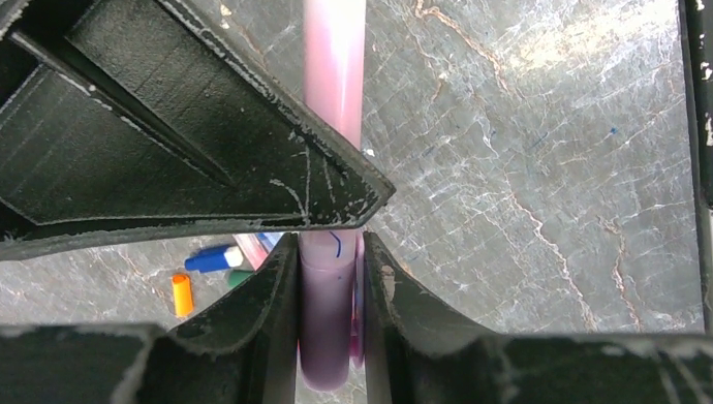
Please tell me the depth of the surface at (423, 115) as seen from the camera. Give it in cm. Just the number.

24.5

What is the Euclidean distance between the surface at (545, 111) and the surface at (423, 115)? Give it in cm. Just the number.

6.3

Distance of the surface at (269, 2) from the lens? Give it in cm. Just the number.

22.8

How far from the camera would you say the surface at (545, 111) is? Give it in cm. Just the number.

23.6

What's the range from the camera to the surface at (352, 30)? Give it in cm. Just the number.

10.2

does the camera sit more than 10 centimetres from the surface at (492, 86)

Yes.

